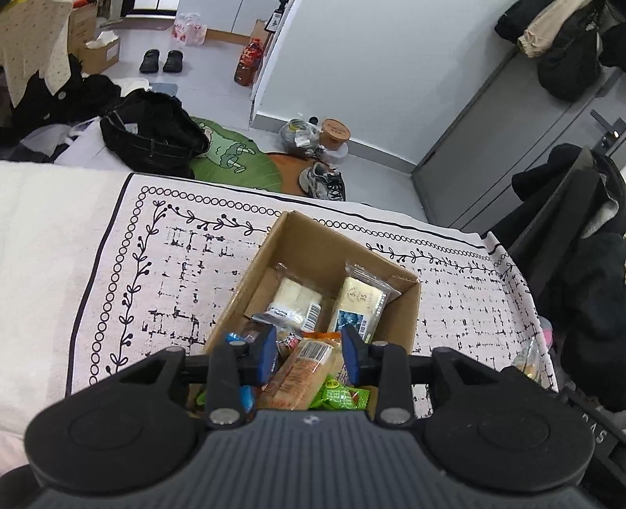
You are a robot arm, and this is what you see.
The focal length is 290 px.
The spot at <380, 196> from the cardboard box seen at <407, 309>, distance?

111.7 centimetres

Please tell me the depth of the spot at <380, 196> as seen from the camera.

130.9 centimetres

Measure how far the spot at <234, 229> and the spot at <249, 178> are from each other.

73.8 centimetres

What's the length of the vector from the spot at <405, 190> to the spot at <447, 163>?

26.9 centimetres

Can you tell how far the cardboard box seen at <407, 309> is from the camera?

27.4 centimetres

